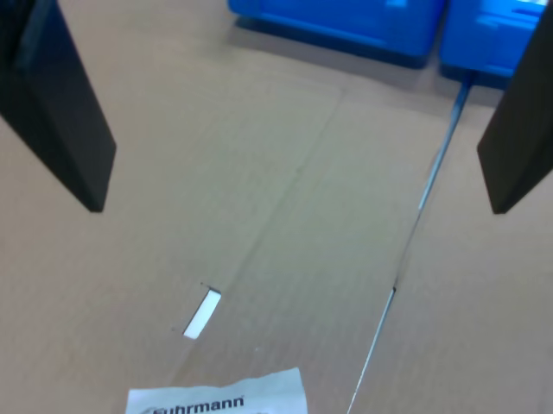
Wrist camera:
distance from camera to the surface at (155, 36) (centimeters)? approx. 41.0 centimeters
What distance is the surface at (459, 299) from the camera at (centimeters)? approx. 26.3 centimeters
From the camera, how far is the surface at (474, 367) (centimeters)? approx. 24.1 centimeters
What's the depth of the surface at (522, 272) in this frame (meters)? approx. 0.271 meters
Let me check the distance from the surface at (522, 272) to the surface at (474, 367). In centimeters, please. approx. 6.0 centimeters
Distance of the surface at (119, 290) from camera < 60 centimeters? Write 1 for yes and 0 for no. 1
